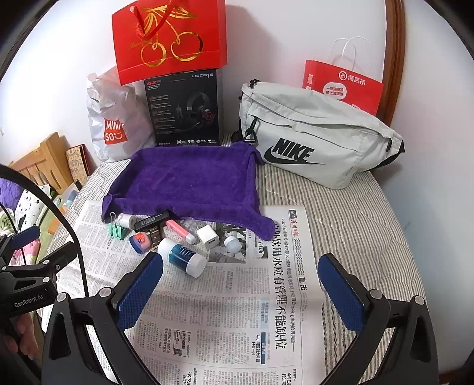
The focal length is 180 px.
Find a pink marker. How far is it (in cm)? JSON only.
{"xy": [181, 230], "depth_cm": 30.5}
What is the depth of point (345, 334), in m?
0.184
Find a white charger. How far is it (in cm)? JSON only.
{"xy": [208, 236], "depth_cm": 28.7}
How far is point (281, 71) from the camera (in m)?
0.438
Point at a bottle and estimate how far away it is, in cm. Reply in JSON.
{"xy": [182, 257], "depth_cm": 24.9}
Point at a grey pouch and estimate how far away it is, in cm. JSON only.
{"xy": [314, 139], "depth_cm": 35.2}
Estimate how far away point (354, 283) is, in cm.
7.1
